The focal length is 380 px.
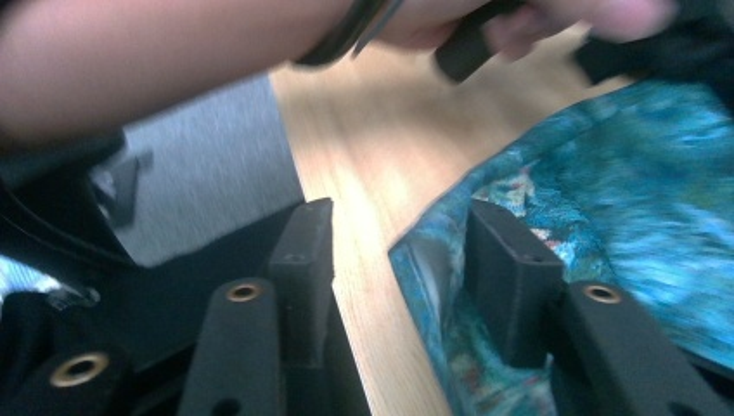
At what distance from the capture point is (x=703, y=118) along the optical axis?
0.551 feet

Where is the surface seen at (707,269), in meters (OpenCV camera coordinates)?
(0.129, 0.023, 0.141)

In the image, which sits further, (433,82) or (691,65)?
(433,82)

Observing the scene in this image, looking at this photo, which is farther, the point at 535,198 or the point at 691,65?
the point at 535,198

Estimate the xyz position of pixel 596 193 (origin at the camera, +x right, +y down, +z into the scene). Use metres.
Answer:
(0.105, -0.006, 0.171)

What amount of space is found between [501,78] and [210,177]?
3.601 ft

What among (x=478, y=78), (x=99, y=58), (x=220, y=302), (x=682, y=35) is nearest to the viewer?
(x=220, y=302)

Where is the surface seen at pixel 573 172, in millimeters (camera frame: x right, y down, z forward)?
(99, -17, 179)

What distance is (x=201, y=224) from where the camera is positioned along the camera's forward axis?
1068 mm

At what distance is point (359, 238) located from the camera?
18.9cm

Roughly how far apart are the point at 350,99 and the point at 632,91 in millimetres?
160

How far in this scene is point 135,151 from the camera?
1350 millimetres

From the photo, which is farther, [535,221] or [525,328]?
[535,221]

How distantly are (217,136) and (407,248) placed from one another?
1265 mm

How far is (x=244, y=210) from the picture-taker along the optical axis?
3.473ft

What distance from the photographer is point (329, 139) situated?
23.7cm

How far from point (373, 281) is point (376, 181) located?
2.35 inches

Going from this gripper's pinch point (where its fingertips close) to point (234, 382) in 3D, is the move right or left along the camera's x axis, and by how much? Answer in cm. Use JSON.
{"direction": "left", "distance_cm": 2.6}

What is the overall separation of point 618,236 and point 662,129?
59 millimetres

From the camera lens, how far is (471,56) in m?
0.19

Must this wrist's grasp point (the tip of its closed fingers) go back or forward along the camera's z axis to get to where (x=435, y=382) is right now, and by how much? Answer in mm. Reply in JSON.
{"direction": "forward", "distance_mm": 29}

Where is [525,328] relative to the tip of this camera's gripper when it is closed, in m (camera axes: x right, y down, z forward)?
(0.023, 0.017, -0.038)

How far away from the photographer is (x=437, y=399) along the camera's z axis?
0.14 meters

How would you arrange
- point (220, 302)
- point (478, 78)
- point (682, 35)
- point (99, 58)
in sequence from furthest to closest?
point (478, 78) → point (99, 58) → point (682, 35) → point (220, 302)

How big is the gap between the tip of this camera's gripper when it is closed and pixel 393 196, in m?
0.09

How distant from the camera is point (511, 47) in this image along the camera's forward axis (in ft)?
0.58

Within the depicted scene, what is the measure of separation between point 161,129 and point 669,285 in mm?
1558
